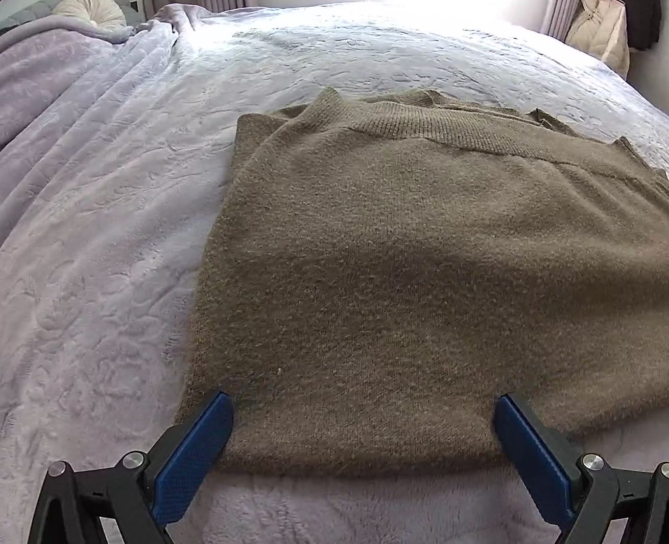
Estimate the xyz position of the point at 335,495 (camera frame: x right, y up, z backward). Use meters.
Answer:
(-0.001, -0.067, -0.078)

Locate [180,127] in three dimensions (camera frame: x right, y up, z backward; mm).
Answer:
(-152, 144, -260)

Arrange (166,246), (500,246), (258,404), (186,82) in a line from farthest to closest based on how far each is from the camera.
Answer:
(186,82) > (166,246) > (500,246) > (258,404)

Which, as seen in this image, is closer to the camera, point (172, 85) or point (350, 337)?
point (350, 337)

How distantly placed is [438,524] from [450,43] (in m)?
0.65

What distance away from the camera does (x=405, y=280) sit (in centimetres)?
11.9

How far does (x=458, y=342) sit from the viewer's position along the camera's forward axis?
0.351 feet

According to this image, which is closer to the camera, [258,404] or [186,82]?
[258,404]

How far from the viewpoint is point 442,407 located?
3.70 inches

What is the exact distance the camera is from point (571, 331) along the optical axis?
0.343 feet

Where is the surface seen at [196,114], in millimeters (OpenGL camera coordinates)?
(-146, 166, -277)

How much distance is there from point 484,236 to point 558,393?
73 mm

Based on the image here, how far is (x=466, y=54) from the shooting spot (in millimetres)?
380

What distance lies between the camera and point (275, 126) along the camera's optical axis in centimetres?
20.7

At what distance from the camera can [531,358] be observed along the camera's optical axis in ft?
0.33

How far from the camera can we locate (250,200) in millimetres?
149

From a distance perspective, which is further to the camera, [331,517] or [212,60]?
[212,60]

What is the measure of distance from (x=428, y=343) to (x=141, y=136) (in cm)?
33.1

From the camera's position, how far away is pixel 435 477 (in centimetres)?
7.9

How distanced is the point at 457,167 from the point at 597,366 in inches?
5.04

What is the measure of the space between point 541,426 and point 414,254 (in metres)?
0.08

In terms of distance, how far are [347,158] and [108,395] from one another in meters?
0.17

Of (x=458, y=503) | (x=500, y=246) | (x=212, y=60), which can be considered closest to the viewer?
(x=458, y=503)
